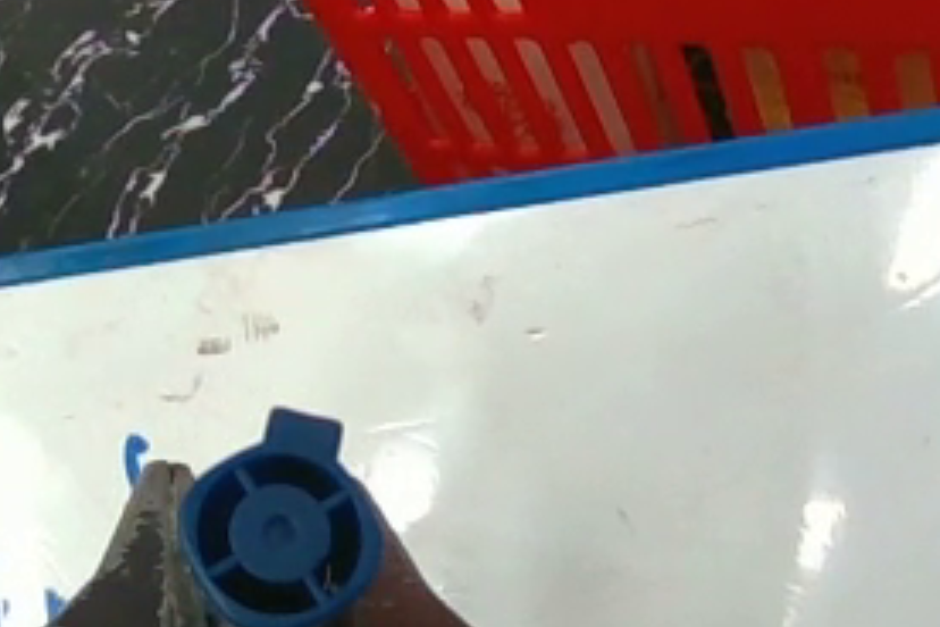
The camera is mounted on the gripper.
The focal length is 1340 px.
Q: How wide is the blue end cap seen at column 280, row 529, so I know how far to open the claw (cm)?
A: 1.4 centimetres
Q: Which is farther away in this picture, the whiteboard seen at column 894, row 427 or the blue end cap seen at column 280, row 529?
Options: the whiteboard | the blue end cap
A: the whiteboard
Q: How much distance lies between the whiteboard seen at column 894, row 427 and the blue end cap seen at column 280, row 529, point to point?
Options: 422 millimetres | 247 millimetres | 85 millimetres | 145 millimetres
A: 145 millimetres
